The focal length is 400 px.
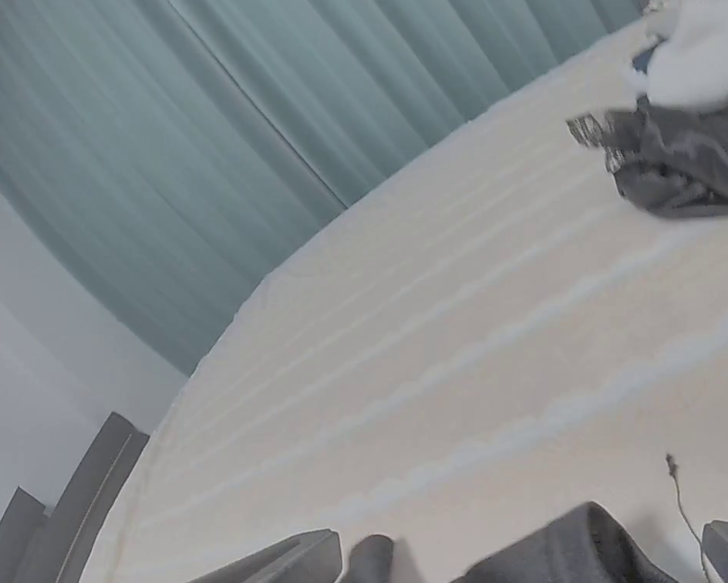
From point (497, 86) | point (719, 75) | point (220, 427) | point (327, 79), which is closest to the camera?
point (719, 75)

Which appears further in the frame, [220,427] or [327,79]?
[327,79]

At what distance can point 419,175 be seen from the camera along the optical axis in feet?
2.924

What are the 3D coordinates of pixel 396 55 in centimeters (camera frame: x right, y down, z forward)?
(6.5, -83.3, 134.8)

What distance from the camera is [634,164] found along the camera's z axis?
0.210 metres

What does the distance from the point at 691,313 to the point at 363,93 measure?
151.8cm

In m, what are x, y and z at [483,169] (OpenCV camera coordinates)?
(0.164, -0.179, 0.553)

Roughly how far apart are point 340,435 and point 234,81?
163.2 centimetres

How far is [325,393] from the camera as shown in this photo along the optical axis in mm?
367

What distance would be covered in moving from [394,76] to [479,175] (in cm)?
104.6

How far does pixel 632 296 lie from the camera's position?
17.0cm

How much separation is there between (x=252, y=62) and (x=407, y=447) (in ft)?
5.430

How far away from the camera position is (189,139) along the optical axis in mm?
1720

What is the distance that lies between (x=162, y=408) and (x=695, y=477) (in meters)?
2.700

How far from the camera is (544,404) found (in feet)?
0.544

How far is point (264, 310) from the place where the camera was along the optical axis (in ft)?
3.393

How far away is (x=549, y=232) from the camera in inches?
11.03

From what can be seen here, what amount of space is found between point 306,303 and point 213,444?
0.273 meters

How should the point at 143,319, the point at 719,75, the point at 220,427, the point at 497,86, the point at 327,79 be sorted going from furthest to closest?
the point at 143,319
the point at 327,79
the point at 497,86
the point at 220,427
the point at 719,75

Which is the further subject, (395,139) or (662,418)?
(395,139)

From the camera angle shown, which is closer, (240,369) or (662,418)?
(662,418)

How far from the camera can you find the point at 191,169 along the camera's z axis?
5.879ft

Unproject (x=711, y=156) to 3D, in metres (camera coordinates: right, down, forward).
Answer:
(0.172, -0.078, 0.151)
